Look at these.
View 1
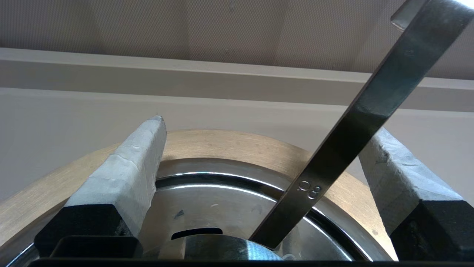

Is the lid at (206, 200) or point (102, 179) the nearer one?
It's point (102, 179).
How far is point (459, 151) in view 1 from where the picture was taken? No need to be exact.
About 0.21 m.
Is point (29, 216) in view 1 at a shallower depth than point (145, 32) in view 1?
yes
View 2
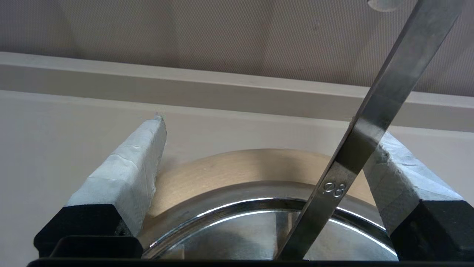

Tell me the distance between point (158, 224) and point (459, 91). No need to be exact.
My estimate is 0.28 m.
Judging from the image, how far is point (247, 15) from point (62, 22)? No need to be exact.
About 0.15 m, straight-line.
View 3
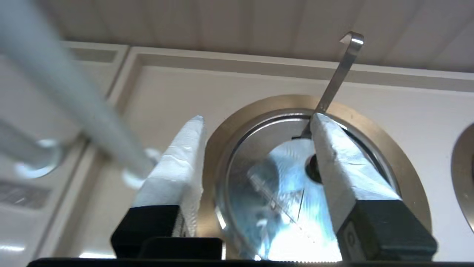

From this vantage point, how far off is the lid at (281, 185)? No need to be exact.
Somewhere near 0.32 m.
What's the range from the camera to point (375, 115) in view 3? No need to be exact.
About 0.38 m from the camera.
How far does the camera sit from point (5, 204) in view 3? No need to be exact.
Roughly 0.31 m from the viewpoint.
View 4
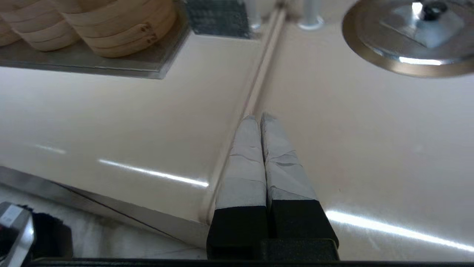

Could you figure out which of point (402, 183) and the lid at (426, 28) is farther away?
That would be the lid at (426, 28).
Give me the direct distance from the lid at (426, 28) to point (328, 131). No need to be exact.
Straight line: 0.31 m.
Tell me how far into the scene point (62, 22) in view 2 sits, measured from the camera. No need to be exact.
Looks like 0.19 m.
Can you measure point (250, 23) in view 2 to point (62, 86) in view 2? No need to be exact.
I'd say 0.18 m.
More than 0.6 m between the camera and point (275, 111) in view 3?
no
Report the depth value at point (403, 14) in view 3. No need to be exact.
Its depth is about 0.33 m.
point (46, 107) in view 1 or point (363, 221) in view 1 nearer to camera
Point (363, 221) in view 1 is nearer the lens.
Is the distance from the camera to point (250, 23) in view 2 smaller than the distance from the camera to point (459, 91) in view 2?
yes
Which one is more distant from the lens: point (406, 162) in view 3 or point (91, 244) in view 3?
Point (406, 162) in view 3 is more distant.
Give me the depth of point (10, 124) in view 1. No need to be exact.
I'd say 0.19 m.
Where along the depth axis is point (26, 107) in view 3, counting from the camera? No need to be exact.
Its depth is about 0.38 m.
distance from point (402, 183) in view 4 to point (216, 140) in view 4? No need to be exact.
Just about 0.31 m.
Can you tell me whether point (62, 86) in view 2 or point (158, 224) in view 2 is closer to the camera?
Point (158, 224) in view 2 is nearer the lens.
